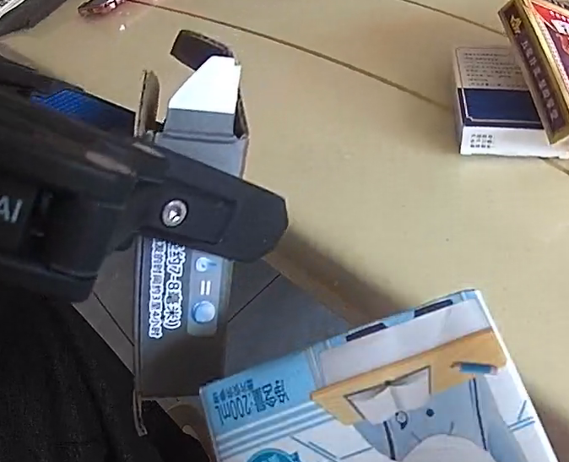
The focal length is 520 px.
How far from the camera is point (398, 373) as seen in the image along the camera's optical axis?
0.315ft

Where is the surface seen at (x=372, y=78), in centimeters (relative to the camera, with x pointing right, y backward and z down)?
(5.1, -32.8, -10.1)

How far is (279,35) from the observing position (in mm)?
391

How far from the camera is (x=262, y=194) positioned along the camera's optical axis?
126 millimetres

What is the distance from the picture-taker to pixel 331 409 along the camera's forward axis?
9.6cm

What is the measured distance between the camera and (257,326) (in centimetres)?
78.7

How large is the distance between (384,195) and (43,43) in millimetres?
499

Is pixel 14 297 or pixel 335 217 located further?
pixel 14 297

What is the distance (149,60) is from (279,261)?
0.25 m

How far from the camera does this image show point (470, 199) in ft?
0.81

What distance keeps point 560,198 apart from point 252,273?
650 millimetres

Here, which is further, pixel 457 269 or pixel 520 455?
pixel 457 269

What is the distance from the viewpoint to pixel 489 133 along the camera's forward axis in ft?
0.81

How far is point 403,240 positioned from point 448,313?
0.14 m

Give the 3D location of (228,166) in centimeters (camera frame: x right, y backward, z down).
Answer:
(-1.4, -13.0, -1.6)

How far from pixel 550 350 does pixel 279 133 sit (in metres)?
0.20

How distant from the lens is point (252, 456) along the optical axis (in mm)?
94

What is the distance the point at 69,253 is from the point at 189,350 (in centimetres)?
7.2

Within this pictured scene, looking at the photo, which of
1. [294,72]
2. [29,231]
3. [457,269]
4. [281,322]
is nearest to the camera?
[29,231]

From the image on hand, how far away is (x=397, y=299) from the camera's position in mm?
225

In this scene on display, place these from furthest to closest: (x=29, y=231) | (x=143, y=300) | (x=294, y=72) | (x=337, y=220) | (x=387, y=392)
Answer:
(x=294, y=72) > (x=337, y=220) > (x=143, y=300) > (x=387, y=392) > (x=29, y=231)

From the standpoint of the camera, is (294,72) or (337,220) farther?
(294,72)

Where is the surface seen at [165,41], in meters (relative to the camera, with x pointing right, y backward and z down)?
(-0.113, -0.436, -0.171)
